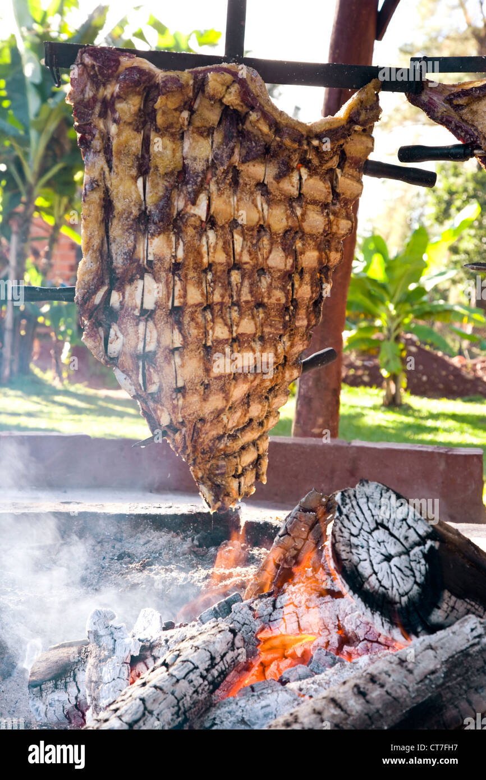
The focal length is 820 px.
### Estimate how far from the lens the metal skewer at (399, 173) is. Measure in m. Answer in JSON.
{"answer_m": 1.47}

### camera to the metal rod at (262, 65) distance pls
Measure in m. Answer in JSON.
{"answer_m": 1.40}

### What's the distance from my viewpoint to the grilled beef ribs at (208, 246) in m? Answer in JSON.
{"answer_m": 1.36}

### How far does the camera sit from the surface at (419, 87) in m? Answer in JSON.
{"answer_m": 1.44}

